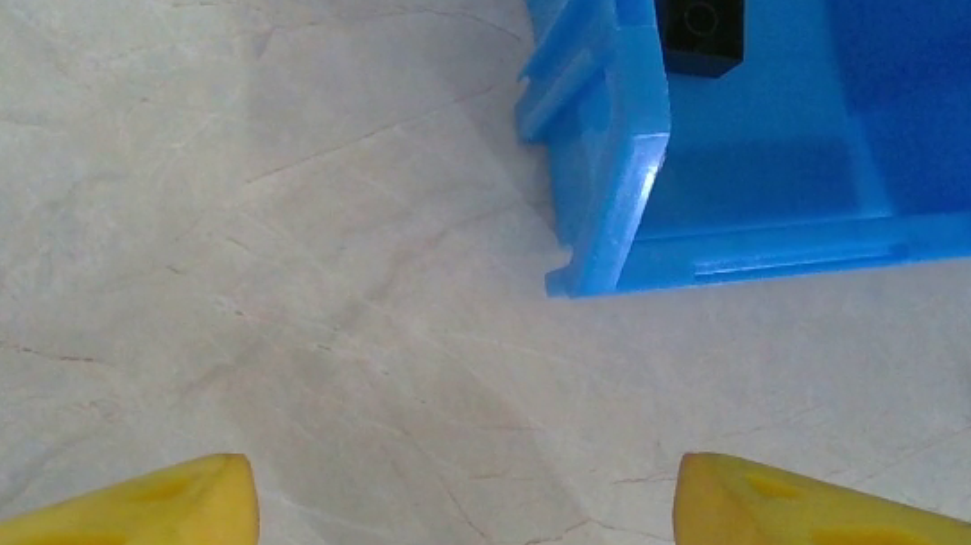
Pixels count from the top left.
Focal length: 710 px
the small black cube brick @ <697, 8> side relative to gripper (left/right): right
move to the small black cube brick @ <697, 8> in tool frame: 8.8 cm to the right, 3.1 cm up and 20.1 cm forward
